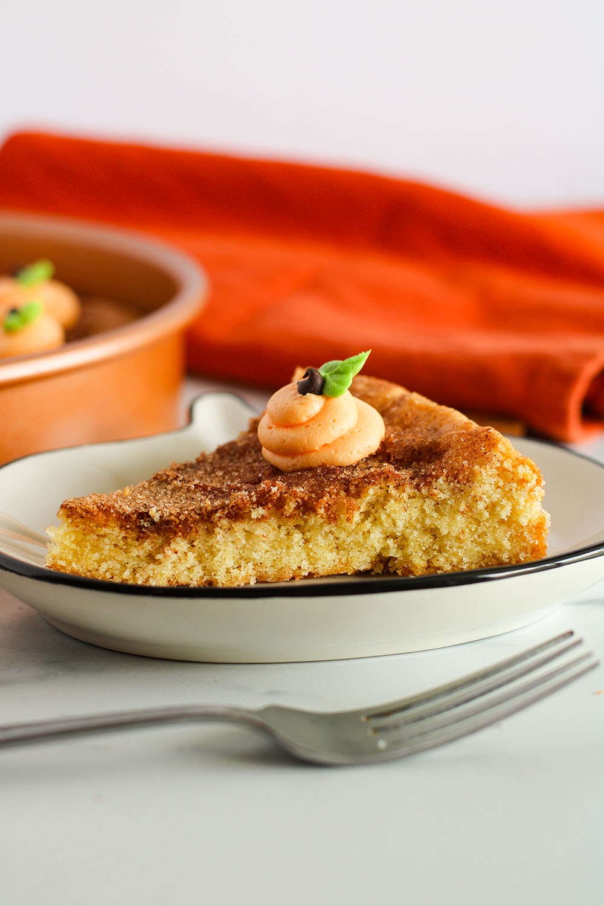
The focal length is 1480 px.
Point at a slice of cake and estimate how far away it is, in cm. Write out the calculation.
Location: (319, 505)
Opposite edges: (51, 534), (540, 476)
Size in pixels = √((540 − 51)² + (534 − 476)²) = 492 px
Actual size ≈ 10.5 cm
Distance from the camera = focal length × actual size ÷ size in pixels = 1480 × 10.5 ÷ 492 = 31.6 cm
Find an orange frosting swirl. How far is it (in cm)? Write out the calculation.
Location: (318, 429)
Opposite edges: (258, 430), (384, 429)
Size in pixels = √((384 − 258)² + (430 − 429)²) = 126 px
Actual size ≈ 2.8 cm
Distance from the camera = focal length × actual size ÷ size in pixels = 1480 × 2.8 ÷ 126 = 32.9 cm
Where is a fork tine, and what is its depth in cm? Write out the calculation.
Location: (471, 690)
Opposite edges: (373, 726), (581, 644)
Size in pixels = √((581 − 373)² + (726 − 644)²) = 224 px
Actual size ≈ 4.3 cm
Distance from the camera = focal length × actual size ÷ size in pixels = 1480 × 4.3 ÷ 224 = 28.4 cm
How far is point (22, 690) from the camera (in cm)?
29.4
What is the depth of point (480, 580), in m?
0.287
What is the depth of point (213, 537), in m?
0.311
